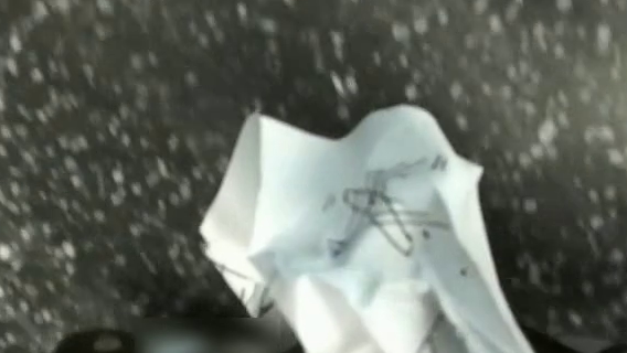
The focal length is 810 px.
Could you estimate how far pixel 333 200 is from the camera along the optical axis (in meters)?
0.139

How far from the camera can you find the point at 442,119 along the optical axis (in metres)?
0.148

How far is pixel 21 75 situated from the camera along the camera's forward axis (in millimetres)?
153

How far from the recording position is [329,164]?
14.4cm

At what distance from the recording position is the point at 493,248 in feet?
0.511

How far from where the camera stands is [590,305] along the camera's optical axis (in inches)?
6.22

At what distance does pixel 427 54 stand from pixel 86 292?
0.085m

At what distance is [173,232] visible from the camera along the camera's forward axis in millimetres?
161

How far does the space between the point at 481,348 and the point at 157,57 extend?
7.7 cm

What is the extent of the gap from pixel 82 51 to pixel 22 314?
6.1 centimetres

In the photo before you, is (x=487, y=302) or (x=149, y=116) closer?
(x=487, y=302)

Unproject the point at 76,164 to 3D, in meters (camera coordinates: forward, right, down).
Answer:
(0.158, -0.047, -0.002)

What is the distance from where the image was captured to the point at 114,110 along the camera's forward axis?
0.153 meters

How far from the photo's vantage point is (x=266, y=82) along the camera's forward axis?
149 millimetres

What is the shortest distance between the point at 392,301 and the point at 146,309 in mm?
63

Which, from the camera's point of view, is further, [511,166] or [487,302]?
[511,166]

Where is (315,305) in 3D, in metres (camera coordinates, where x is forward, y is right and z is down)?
(0.126, 0.000, 0.020)

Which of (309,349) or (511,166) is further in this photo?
(511,166)

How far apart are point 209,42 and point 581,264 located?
81 mm

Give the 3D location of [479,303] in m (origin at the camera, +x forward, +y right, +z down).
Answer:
(0.125, 0.025, 0.020)

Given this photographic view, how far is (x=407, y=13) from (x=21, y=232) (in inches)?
3.50
